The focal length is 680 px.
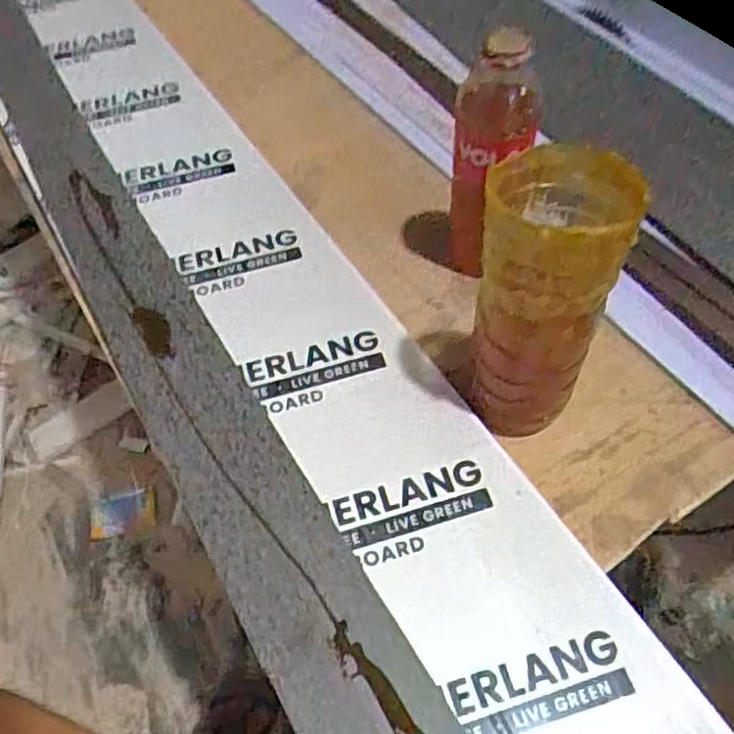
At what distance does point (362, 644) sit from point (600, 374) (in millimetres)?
301

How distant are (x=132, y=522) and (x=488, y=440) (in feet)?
3.393

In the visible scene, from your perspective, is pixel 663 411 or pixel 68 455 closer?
pixel 663 411

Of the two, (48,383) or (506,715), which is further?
(48,383)

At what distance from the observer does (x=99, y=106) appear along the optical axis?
29.58 inches

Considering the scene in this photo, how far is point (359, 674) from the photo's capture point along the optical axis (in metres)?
0.438

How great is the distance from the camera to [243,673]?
3.897 ft

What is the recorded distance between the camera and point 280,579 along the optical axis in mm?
471

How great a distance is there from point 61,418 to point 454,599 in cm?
124.7

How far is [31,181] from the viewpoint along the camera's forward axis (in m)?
0.685

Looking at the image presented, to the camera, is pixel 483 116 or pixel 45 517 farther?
pixel 45 517

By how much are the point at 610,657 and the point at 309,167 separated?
611mm

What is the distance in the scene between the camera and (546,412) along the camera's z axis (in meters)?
0.536

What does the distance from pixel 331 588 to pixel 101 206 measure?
1.428 feet

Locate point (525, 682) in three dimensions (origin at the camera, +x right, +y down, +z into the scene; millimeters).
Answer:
(101, 203, 435)

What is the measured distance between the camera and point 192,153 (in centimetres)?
70.7

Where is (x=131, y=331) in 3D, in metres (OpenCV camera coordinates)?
(-0.203, -0.031, 0.585)

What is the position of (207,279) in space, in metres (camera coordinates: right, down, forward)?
(-0.145, -0.080, 0.617)

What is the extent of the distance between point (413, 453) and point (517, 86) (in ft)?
0.967

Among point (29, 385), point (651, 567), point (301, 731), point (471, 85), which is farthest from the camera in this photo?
point (29, 385)

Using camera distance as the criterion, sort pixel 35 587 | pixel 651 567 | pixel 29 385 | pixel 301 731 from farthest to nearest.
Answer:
pixel 29 385
pixel 35 587
pixel 651 567
pixel 301 731

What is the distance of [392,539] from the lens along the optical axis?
1.594 feet

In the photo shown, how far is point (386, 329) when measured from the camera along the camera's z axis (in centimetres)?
59.1
